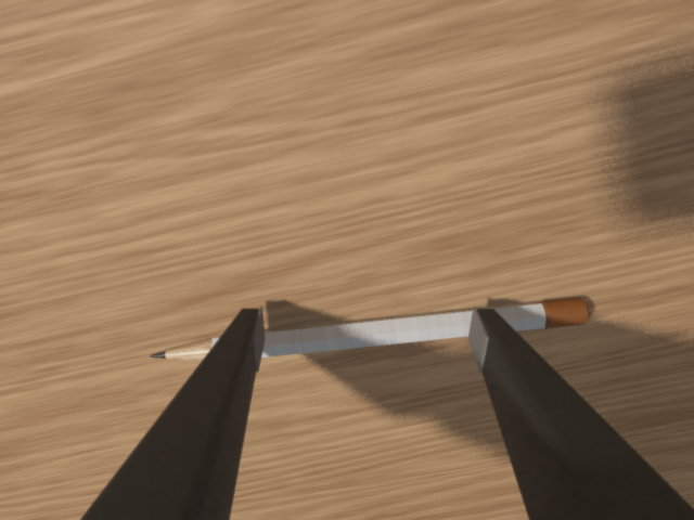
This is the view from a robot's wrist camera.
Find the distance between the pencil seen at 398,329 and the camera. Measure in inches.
6.2 in.
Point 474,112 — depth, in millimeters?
131 mm.
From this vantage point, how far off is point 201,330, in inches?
6.4 in.
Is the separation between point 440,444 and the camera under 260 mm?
Yes.
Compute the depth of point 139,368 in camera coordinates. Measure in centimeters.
16.9 cm.
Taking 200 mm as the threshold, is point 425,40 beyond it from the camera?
No.
